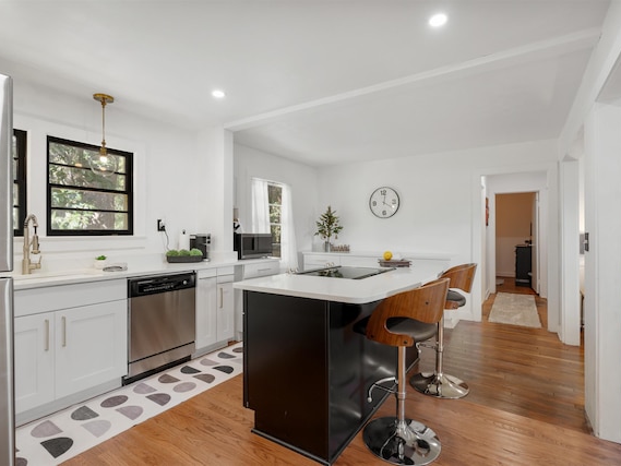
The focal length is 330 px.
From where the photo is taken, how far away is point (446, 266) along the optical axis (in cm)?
449

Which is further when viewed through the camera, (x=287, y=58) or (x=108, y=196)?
(x=108, y=196)

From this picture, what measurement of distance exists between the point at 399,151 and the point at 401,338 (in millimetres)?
3719

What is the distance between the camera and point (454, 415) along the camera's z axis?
2.21 meters

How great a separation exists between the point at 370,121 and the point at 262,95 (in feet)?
4.17

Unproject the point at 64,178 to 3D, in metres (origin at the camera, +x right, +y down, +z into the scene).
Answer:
(-2.19, -0.49, 3.02)

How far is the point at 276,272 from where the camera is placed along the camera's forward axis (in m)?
4.30

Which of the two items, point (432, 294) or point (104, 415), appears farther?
point (104, 415)

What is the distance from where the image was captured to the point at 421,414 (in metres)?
2.24

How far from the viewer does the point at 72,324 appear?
2.41 metres

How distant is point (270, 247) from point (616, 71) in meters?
3.59

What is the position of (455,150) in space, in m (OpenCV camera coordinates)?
(2.13, -1.22, 4.78)

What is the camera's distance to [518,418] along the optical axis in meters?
2.15

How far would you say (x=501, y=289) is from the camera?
22.1ft

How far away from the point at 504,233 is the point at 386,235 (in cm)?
483

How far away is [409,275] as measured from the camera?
8.11ft

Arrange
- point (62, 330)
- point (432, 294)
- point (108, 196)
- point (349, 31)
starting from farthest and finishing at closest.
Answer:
point (108, 196) → point (62, 330) → point (349, 31) → point (432, 294)

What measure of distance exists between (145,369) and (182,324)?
457 millimetres

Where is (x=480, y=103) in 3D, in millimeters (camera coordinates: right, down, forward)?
(1612, -1226, 3071)

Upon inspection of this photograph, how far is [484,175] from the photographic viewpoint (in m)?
4.63

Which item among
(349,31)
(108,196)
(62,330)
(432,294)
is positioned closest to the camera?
(432,294)

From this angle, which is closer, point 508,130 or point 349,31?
point 349,31

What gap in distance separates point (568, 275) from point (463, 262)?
1.35m
